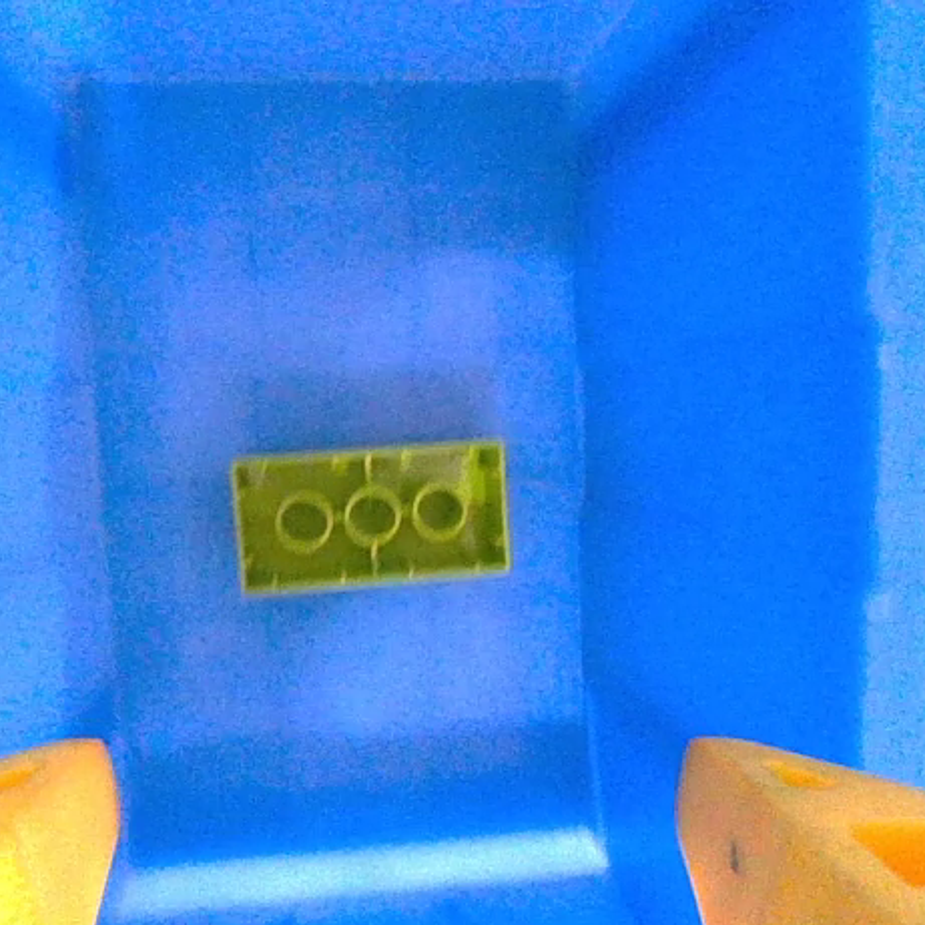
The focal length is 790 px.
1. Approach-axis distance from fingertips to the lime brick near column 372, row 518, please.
10 centimeters
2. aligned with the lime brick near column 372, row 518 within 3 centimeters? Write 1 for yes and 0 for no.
1
